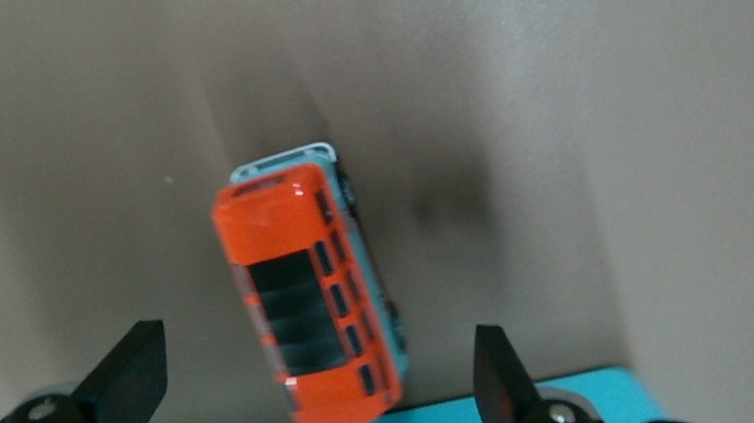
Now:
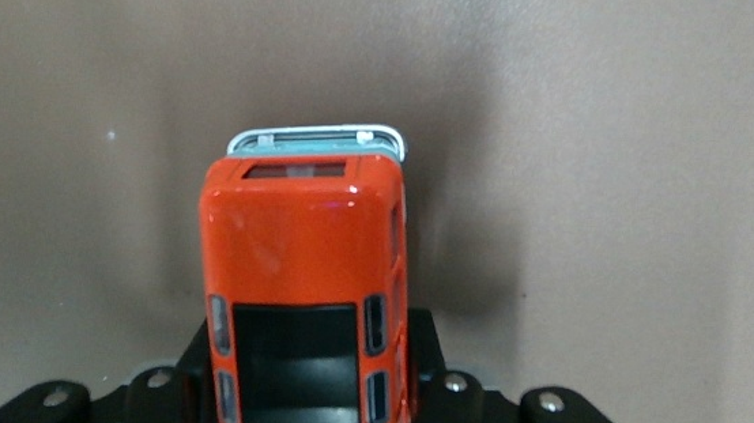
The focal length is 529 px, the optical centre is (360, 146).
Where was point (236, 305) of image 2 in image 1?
[247, 266]
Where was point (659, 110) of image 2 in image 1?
[501, 90]
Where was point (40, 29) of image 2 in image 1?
[111, 133]
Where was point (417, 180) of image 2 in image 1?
[360, 171]
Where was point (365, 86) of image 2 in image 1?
[312, 120]
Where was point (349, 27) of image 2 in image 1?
[293, 87]
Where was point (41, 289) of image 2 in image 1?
[149, 294]
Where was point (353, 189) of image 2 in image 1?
[297, 187]
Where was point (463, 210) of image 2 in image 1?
[395, 183]
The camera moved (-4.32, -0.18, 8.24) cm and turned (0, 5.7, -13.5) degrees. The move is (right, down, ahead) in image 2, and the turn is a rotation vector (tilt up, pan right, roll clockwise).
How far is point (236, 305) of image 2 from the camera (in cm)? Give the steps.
Same point in image 1: (247, 266)
Lens distortion: small
Corrected for the turn = (247, 266) rotated by (0, -5.7, 13.5) degrees = (165, 233)
Disparity in y = 233 - 305 = -72 px
Pixels from centre = 233 - 146 = 87 px
Depth = (focal length * move down - pixels from centre * move ahead) / disparity = (529 * (-0.18) - 87 * 8.24) / (-72) = (-95.22 - 716.88) / (-72) = -812.1 / (-72) = 11.3 cm
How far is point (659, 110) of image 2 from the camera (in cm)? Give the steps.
Same point in image 1: (501, 90)
Lens distortion: small
Corrected for the turn = (501, 90) rotated by (0, -5.7, 13.5) degrees = (455, 119)
Disparity in x = 455 - 659 = -204 px
Pixels from centre = 455 - 360 = 95 px
Depth = (focal length * move right - pixels from centre * move ahead) / disparity = (529 * (-4.32) - 95 * 8.24) / (-204) = (-2285.28 - 782.8) / (-204) = -3068.08 / (-204) = 15.0 cm
